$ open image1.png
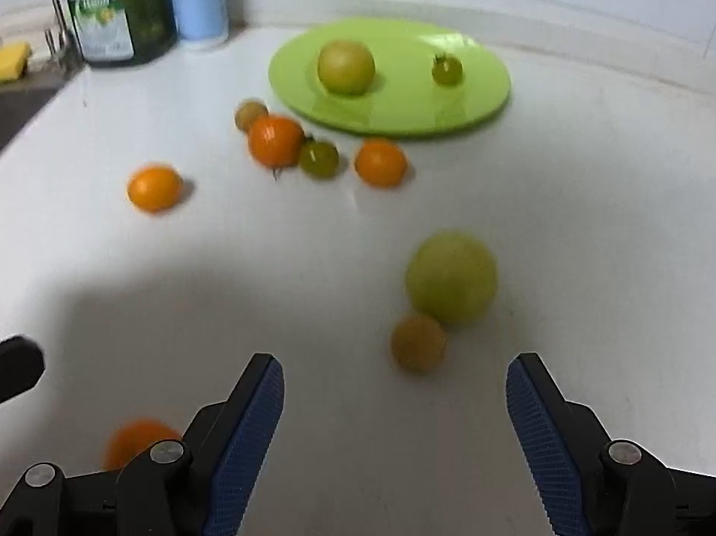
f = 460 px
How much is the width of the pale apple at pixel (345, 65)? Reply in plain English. About 5.1 centimetres.
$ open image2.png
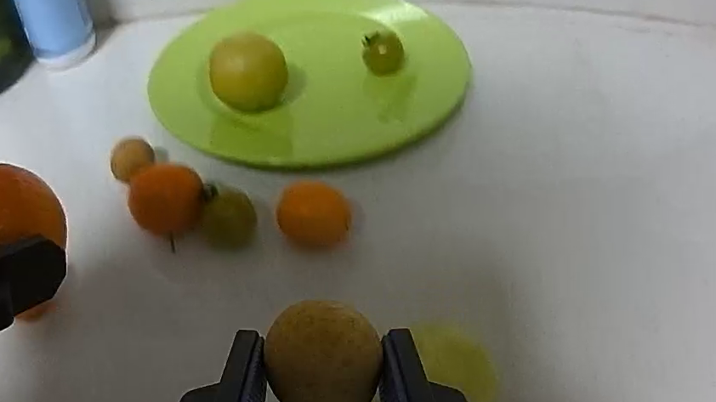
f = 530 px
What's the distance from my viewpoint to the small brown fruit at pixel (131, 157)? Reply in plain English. Estimated at 29.6 centimetres.
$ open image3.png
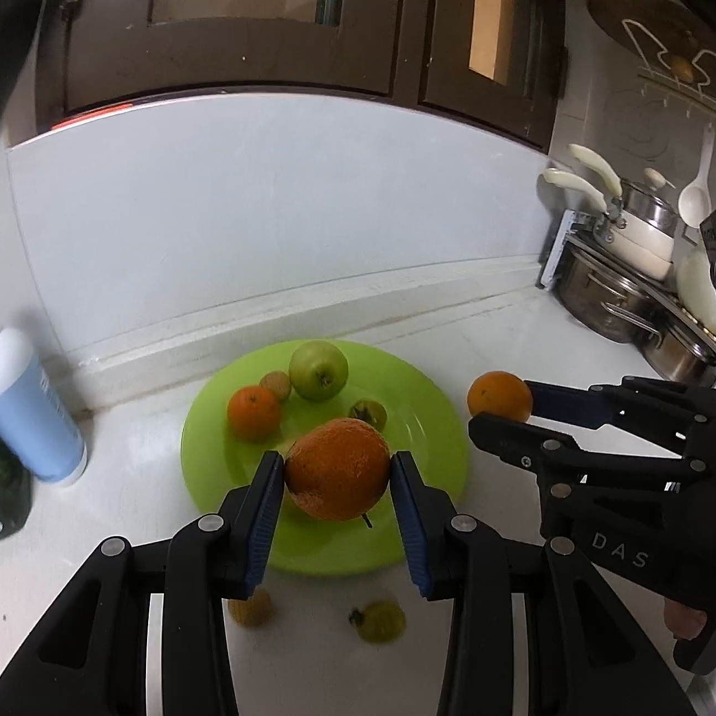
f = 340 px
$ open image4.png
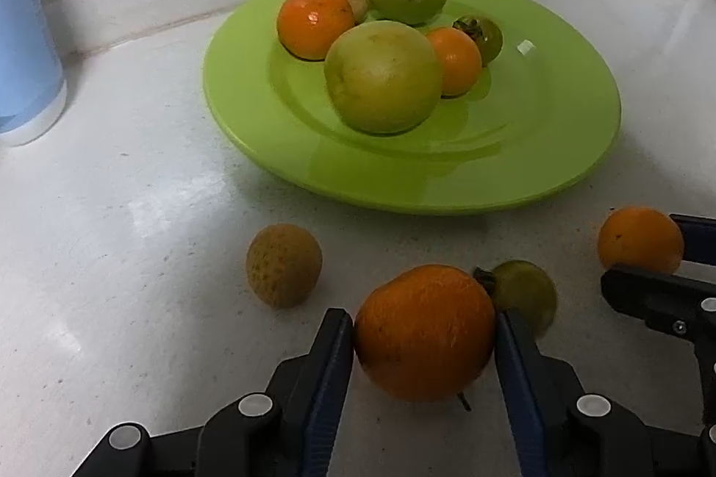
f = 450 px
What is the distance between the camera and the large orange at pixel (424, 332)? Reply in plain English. Around 10.7 centimetres.
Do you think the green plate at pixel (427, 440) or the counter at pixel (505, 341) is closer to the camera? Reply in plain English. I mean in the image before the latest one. The green plate, I think.
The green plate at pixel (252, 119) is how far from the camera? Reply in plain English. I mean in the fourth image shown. It's 18.4 centimetres away.
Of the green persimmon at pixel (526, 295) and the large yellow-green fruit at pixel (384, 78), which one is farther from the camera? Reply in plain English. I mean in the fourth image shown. The large yellow-green fruit is further.
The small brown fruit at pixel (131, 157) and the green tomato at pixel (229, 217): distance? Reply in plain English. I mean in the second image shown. 8.5 centimetres or so.
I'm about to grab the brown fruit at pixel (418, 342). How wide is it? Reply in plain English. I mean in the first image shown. Probably around 2.8 centimetres.
